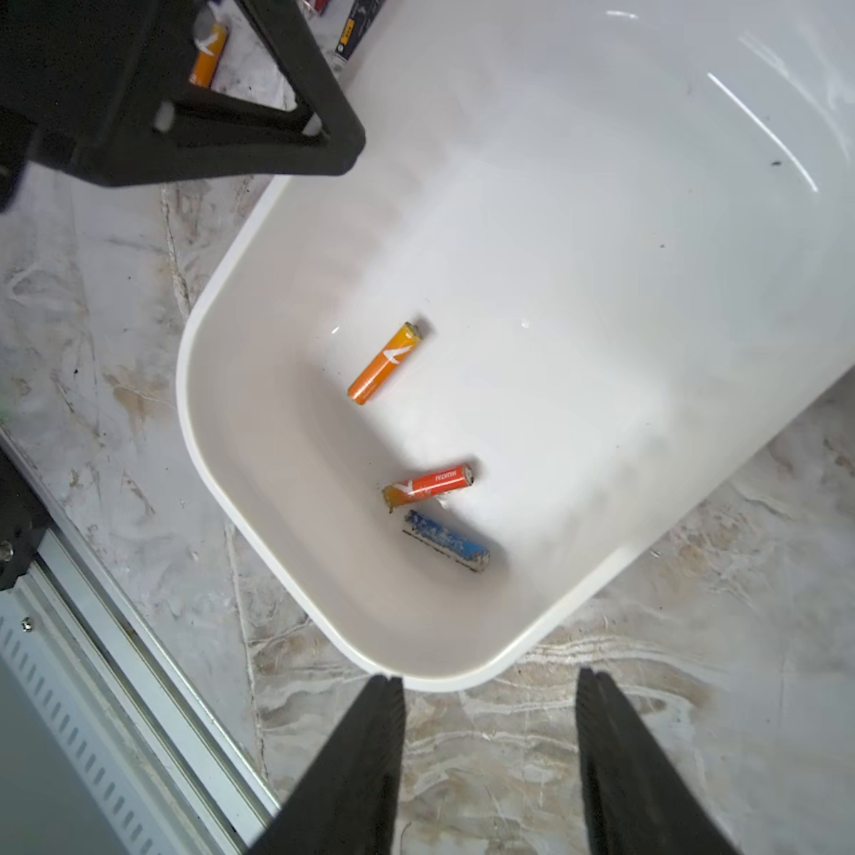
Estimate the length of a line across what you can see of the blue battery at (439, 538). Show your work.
Actual size: about 4.3 cm
Edges: (405, 520), (487, 563)
Size in pixels = sqrt((487 - 405)^2 + (563 - 520)^2) = 93 px
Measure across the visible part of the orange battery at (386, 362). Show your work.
Actual size: about 4.4 cm
Edges: (354, 400), (416, 328)
Size in pixels = sqrt((416 - 354)^2 + (400 - 328)^2) = 95 px
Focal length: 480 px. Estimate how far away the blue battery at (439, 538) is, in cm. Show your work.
Depth = focal length * actual size / size in pixels = 480 * 4.3 / 93 = 22.2 cm
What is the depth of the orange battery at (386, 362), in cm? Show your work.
Depth = focal length * actual size / size in pixels = 480 * 4.4 / 95 = 22.2 cm
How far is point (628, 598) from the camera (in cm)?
20.8
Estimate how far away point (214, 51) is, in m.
0.263
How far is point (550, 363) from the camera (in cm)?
21.0
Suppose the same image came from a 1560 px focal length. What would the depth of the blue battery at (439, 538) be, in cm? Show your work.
Depth = focal length * actual size / size in pixels = 1560 * 4.3 / 93 = 72.1 cm
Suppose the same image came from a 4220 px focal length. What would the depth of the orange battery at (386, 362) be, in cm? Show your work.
Depth = focal length * actual size / size in pixels = 4220 * 4.4 / 95 = 195.5 cm
